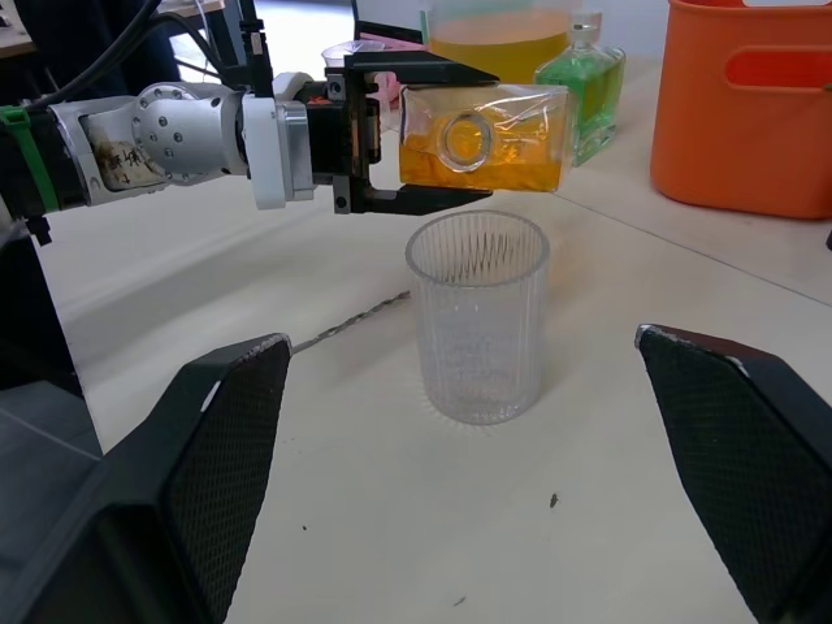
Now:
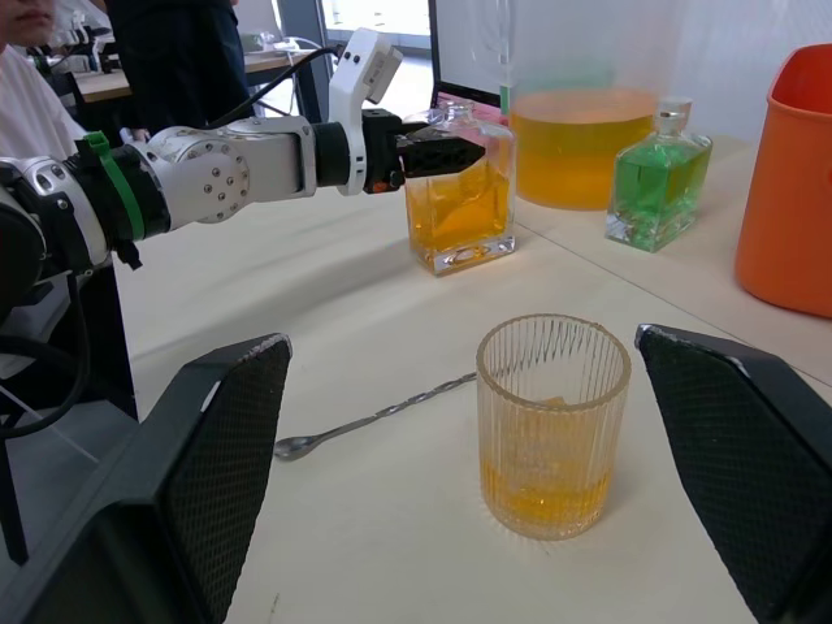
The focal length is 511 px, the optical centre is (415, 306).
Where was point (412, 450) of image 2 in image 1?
[357, 364]
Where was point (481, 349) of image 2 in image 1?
[409, 247]
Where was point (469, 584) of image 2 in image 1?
[420, 471]
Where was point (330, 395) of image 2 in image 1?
[272, 325]
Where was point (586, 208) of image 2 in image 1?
hidden
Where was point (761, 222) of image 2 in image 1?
[670, 123]
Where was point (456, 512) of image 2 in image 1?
[403, 413]
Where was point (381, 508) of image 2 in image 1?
[331, 418]
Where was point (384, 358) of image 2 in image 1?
[322, 285]
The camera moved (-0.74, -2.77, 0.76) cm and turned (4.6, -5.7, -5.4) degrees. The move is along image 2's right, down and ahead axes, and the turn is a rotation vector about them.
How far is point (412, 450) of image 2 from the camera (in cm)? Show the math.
In image 1: (357, 364)
Lens distortion: small
Without the rotation = (357, 364) rotated by (-4.6, 5.7, 5.4) degrees = (400, 402)
Disparity in y = 402 - 450 = -48 px
Pixels from centre = 402 - 306 = 96 px
Depth = (focal length × move down - pixels from centre × move ahead) / disparity = (511 × (-2.77) - 96 × 0.76) / (-48) = (-1415.47 - 72.96) / (-48) = -1488.43 / (-48) = 31.0 cm
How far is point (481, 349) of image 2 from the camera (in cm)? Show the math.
In image 1: (409, 247)
Lens distortion: small
Without the rotation = (409, 247) rotated by (-4.6, 5.7, 5.4) degrees = (463, 290)
Disparity in y = 290 - 349 = -59 px
Pixels from centre = 290 - 306 = -16 px
Depth = (focal length × move down - pixels from centre × move ahead) / disparity = (511 × (-2.77) - (-16) × 0.76) / (-59) = (-1415.47 - (-12.16)) / (-59) = -1403.31 / (-59) = 23.8 cm
